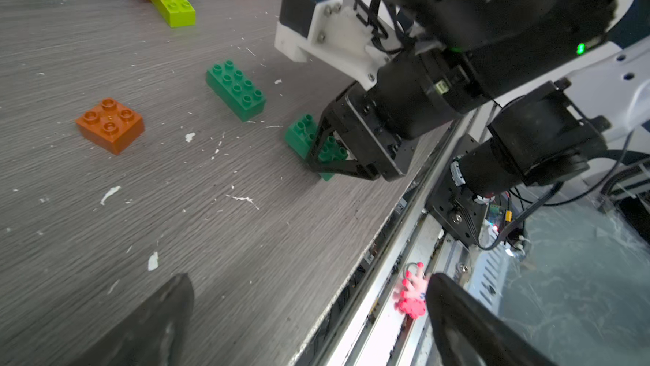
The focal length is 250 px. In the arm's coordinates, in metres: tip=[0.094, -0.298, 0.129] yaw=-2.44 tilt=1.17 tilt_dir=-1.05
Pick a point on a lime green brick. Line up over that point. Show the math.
Lime green brick: pixel (178, 12)
Where the gripper would land: (242, 319)
Offset right in the image ≈ -0.128 m
Offset up in the image ≈ 0.287 m
Image right, in the arm's axes = (cos(yaw), sin(yaw)) = (cos(-2.44), sin(-2.44)) = (-0.764, -0.645)
Image up, in the arm's axes = (-sin(yaw), cos(yaw)) = (0.645, -0.764)
Move = offset right × image right + offset up × image up = -0.128 × (-0.764, -0.645) + 0.287 × (0.645, -0.764) = (0.283, -0.137) m
New position = tip + move = (0.094, -0.298) + (0.283, -0.137) = (0.377, -0.435) m
Length of the move = √(0.283² + (-0.137)²) = 0.314 m
Lined up already (within 0.02 m)? 0.314 ≥ 0.02, so no
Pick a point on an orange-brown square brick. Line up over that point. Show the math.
Orange-brown square brick: pixel (112, 125)
Where the gripper would land: (242, 319)
Offset right in the image ≈ -0.128 m
Offset up in the image ≈ 0.118 m
Image right, in the arm's axes = (cos(yaw), sin(yaw)) = (cos(-2.44), sin(-2.44)) = (-0.764, -0.645)
Image up, in the arm's axes = (-sin(yaw), cos(yaw)) = (0.645, -0.764)
Move = offset right × image right + offset up × image up = -0.128 × (-0.764, -0.645) + 0.118 × (0.645, -0.764) = (0.174, -0.008) m
New position = tip + move = (0.094, -0.298) + (0.174, -0.008) = (0.268, -0.306) m
Length of the move = √(0.174² + (-0.008)²) = 0.174 m
Lined up already (within 0.02 m)? 0.174 ≥ 0.02, so no
